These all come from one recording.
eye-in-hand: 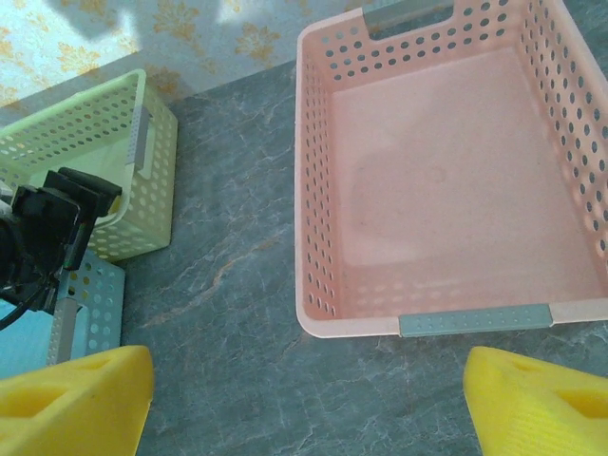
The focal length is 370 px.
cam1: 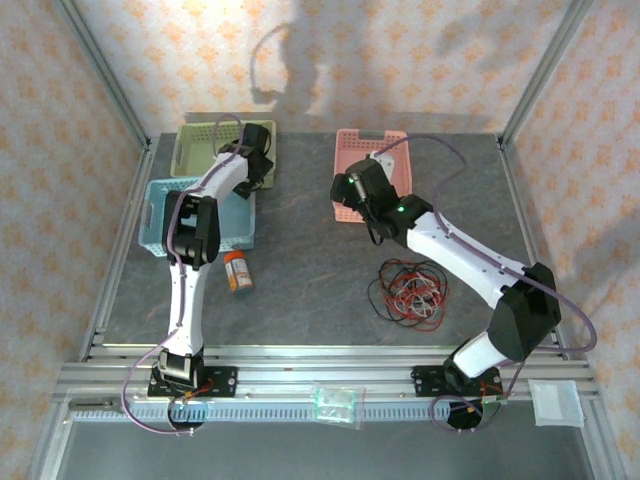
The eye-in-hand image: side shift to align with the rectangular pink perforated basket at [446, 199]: right by 122mm
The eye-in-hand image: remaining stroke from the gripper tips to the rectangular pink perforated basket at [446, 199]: 234mm
